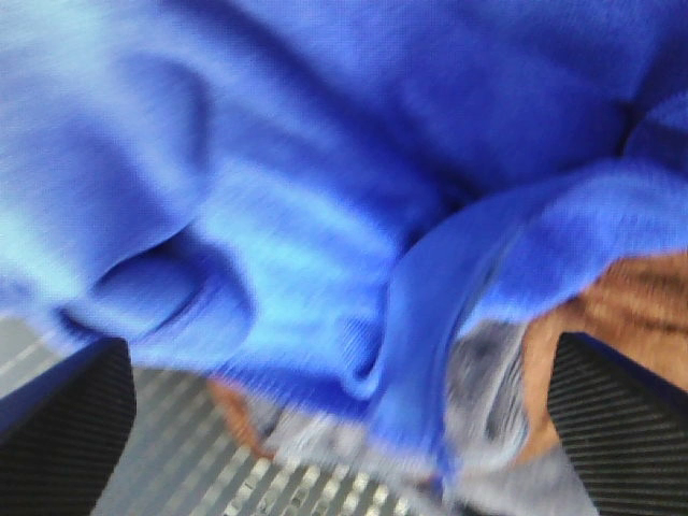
Would you say the towel located at (x=324, y=182) is less than 9 cm from the gripper's fingertips? Format: JSON

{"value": true}

